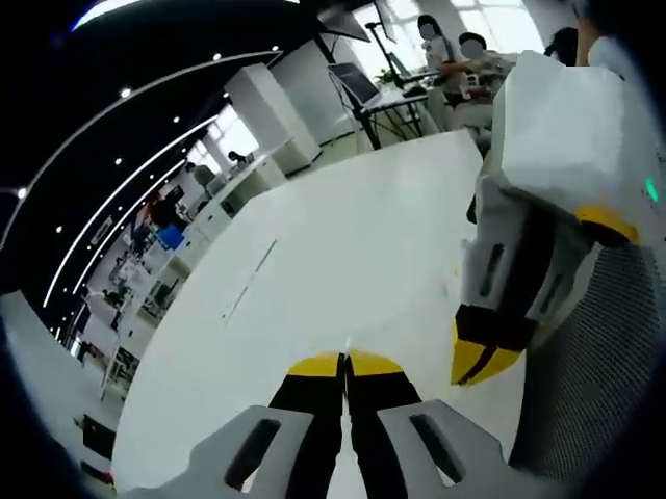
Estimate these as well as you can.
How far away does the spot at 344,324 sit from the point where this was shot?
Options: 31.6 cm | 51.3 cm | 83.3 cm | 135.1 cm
31.6 cm

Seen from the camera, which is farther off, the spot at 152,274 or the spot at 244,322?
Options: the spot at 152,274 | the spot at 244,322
the spot at 152,274

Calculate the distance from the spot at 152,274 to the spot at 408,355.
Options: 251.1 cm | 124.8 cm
251.1 cm

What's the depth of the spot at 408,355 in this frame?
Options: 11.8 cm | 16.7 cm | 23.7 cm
23.7 cm

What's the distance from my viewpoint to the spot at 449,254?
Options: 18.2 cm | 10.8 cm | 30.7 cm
30.7 cm

